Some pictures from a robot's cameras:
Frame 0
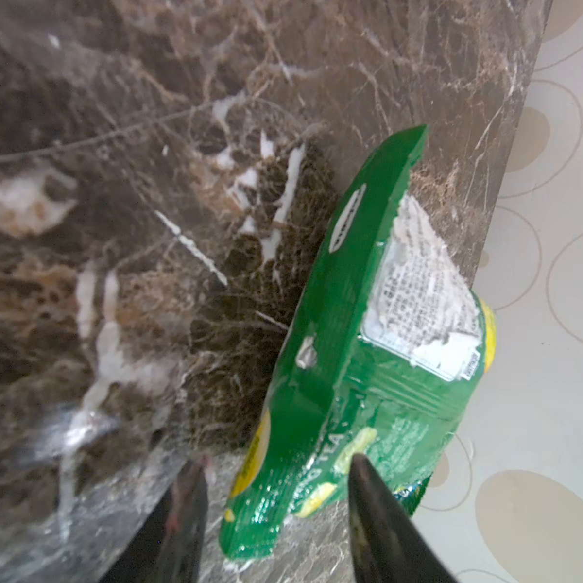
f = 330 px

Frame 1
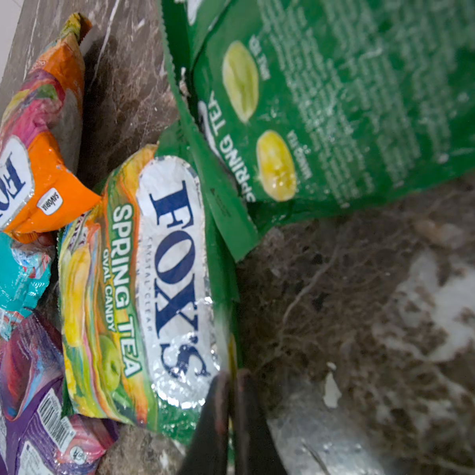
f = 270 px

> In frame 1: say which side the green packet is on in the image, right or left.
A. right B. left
B
